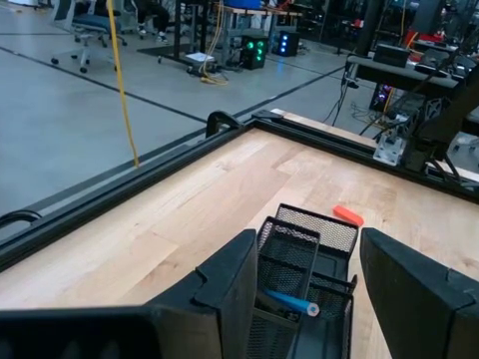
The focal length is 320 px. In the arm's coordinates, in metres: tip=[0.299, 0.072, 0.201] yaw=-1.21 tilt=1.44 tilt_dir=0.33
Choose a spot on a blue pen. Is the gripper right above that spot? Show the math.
Blue pen: pixel (287, 299)
Where the gripper would land: below the picture
Error right in the picture: about 0.016 m
Error up in the picture: about 0.068 m
Picture right, in the arm's axes = (cos(yaw), sin(yaw)) = (cos(-1.21), sin(-1.21)) = (0.353, -0.936)
Picture up, in the arm's axes = (-sin(yaw), cos(yaw)) = (0.936, 0.353)
Move = error right * picture right + error up * picture up = 0.016 * (0.353, -0.936) + 0.068 * (0.936, 0.353) = (0.069, 0.009) m
New position = tip + move = (0.299, 0.072) + (0.069, 0.009) = (0.368, 0.081) m
Length of the move = sqrt(0.069^2 + 0.009^2) = 0.070 m
Lined up (within 0.02 m)? 0.070 >= 0.02, so no
